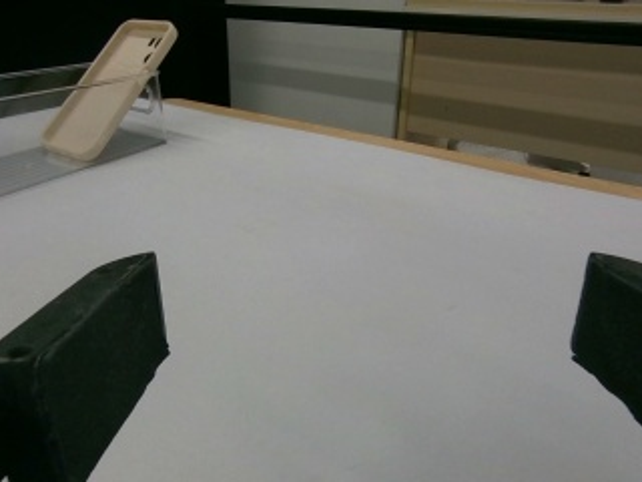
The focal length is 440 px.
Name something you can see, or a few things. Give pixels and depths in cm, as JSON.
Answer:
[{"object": "phone case", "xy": [109, 91], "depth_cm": 40.7}]

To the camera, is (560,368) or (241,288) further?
(241,288)

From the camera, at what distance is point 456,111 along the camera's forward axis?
1.437 m

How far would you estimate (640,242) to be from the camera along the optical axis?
0.295 meters

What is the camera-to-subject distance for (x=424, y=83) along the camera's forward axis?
1.449m

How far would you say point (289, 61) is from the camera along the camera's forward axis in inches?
65.16

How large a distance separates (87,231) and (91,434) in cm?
27.2

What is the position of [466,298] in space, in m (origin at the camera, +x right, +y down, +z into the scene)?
(0.081, 0.032, 0.242)

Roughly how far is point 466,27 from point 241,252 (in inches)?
38.70

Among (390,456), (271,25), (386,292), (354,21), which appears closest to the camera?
(390,456)

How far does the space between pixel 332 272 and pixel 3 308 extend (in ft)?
0.591

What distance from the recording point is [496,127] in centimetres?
139.2

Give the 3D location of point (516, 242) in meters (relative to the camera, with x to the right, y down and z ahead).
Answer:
(0.134, 0.001, 0.296)

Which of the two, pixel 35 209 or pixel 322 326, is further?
pixel 35 209

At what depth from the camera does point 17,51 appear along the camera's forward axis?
89.5cm

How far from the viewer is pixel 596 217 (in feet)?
1.070

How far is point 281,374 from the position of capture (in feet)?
0.640

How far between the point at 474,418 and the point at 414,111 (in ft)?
4.805
